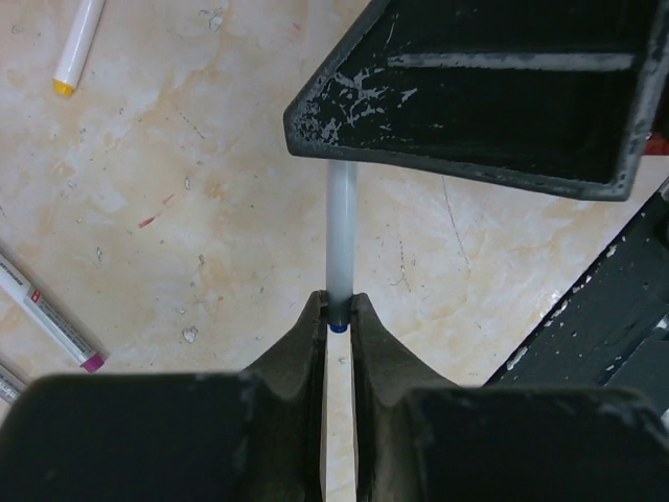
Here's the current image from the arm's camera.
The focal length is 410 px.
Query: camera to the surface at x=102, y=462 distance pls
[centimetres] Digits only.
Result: 3.1
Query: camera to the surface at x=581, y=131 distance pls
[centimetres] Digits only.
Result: 7.9
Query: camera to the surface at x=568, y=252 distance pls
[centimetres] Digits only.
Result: 26.3
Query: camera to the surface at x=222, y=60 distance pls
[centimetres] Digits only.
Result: 21.6
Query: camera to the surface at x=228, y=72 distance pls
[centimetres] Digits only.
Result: 21.8
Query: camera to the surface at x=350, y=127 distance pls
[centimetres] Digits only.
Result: 10.1
